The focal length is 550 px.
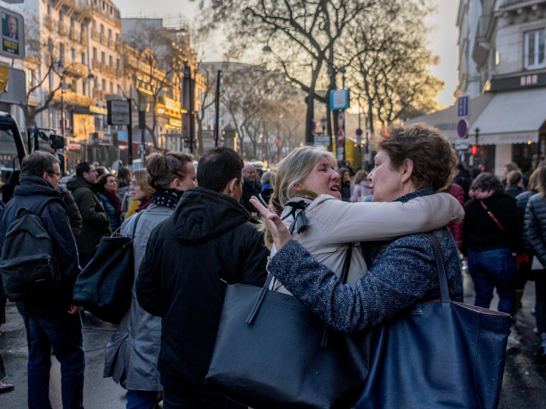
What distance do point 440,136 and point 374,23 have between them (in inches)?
952

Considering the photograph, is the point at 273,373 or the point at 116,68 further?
the point at 116,68

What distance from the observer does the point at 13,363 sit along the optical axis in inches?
212

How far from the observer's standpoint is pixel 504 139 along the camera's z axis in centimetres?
2175

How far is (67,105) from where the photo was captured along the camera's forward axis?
156 feet

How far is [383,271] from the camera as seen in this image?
1.74 metres

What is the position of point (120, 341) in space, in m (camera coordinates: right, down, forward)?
(-0.90, 0.81, 3.26)

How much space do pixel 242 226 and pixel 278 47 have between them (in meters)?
22.4

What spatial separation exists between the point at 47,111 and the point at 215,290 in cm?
4816

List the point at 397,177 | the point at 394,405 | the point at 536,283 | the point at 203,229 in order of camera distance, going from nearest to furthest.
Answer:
the point at 394,405, the point at 397,177, the point at 203,229, the point at 536,283

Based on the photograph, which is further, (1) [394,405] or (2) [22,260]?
(2) [22,260]

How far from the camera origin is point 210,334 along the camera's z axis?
8.63 ft

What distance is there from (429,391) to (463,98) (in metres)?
15.8

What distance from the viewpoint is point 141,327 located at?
3187 mm

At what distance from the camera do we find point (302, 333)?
5.60 ft

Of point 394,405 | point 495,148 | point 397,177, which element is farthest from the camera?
point 495,148

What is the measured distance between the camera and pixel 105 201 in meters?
7.91

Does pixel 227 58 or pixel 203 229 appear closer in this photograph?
pixel 203 229

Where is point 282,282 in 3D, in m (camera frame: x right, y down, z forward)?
(0.03, 0.25, 1.78)

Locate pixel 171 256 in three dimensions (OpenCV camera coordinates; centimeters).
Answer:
(-49, 25, 270)

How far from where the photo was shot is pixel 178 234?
2.65 meters

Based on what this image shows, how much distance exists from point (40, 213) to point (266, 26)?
20.0 meters

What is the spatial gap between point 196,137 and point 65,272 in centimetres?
4106
